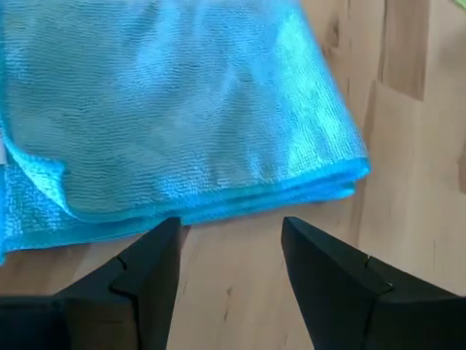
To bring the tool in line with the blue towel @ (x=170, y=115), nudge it left.
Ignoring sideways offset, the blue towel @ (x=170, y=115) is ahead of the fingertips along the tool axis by 8.3 centimeters.
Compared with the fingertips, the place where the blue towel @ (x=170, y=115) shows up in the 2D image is higher.
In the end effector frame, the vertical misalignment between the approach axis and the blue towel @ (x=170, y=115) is 2.8 centimeters up.
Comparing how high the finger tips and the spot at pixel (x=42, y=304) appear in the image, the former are higher.
